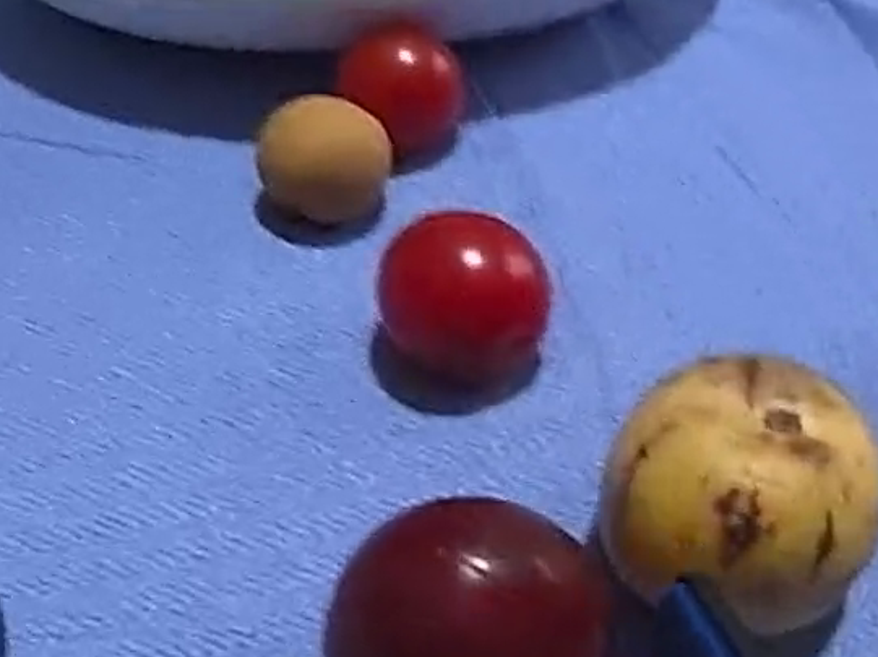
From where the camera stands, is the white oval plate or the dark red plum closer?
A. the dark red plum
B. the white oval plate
A.
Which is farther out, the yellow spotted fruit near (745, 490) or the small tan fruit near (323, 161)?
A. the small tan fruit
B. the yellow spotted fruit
A.
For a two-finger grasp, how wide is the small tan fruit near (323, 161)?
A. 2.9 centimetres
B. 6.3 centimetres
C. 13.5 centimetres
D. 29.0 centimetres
A.
